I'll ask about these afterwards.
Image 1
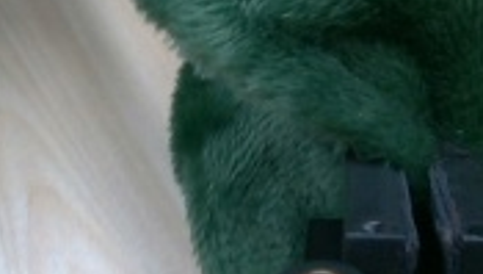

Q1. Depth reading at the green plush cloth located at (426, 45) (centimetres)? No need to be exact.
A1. 9

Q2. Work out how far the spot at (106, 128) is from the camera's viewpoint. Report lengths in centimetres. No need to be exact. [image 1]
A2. 22

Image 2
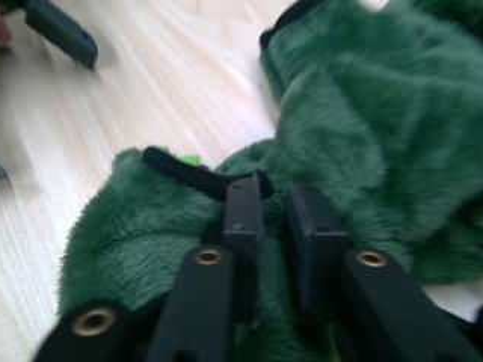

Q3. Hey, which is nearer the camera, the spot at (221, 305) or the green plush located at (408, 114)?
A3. spot at (221, 305)

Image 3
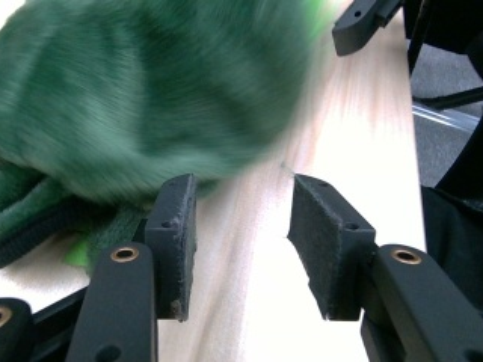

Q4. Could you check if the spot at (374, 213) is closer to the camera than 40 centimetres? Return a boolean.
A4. True

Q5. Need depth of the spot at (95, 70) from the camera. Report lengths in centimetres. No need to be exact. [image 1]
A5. 24

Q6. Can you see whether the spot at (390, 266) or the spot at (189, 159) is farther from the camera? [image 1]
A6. spot at (189, 159)

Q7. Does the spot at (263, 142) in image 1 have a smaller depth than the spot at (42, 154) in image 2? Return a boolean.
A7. True

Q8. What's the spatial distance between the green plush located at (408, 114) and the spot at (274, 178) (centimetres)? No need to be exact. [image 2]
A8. 5

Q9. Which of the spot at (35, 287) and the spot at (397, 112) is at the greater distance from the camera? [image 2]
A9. spot at (35, 287)

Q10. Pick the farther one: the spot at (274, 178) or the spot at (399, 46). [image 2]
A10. spot at (399, 46)

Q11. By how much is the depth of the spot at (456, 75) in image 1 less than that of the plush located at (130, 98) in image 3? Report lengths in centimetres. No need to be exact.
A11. 4

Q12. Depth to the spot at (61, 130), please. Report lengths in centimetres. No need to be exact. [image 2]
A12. 19

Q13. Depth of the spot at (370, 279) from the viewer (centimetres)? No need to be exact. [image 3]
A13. 7

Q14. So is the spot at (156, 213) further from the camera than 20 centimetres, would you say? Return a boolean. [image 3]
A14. False

